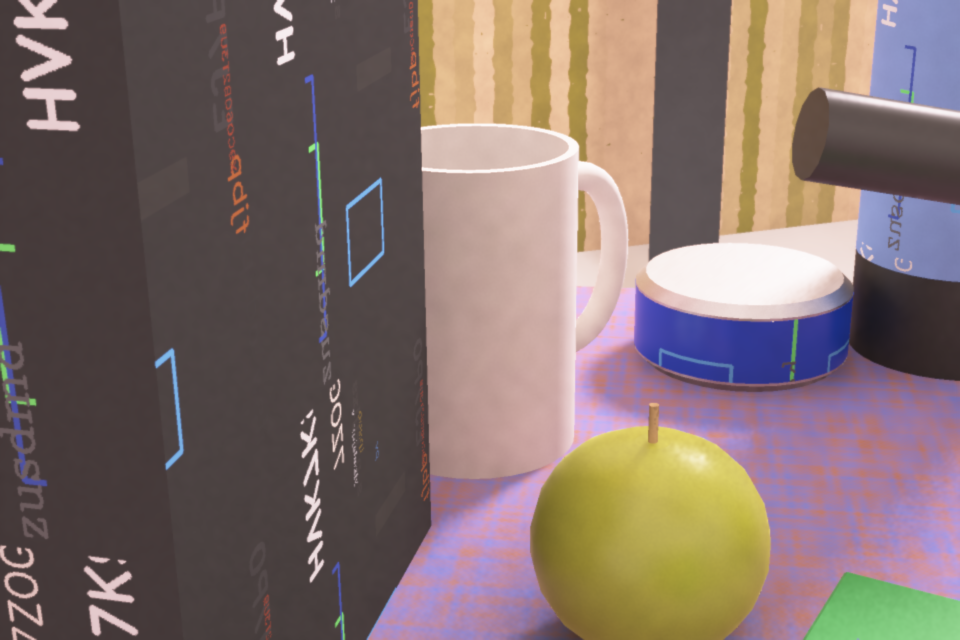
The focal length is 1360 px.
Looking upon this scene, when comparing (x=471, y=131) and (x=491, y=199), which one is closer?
(x=491, y=199)

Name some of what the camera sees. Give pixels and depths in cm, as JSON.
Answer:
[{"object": "mug", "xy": [509, 293], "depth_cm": 42.8}]

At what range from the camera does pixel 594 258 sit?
346.5 cm

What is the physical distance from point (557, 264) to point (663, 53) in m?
2.488

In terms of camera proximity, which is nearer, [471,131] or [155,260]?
[155,260]

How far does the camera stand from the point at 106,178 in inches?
8.60

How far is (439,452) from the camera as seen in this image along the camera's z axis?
448 millimetres

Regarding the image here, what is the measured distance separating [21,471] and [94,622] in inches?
1.25

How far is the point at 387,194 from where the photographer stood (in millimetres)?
349

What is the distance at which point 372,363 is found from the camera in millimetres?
347

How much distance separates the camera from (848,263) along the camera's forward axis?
3.406 metres

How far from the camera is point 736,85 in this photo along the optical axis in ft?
11.502

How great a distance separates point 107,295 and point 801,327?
1.087ft

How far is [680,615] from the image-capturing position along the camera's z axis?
32.6 cm

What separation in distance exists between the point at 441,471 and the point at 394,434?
82mm

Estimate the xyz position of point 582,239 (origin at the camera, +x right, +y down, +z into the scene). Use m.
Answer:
(0.265, -0.208, 3.507)

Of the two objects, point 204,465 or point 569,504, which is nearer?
point 204,465

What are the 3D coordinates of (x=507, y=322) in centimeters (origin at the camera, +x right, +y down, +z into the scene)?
(0.9, 0.1, 43.2)
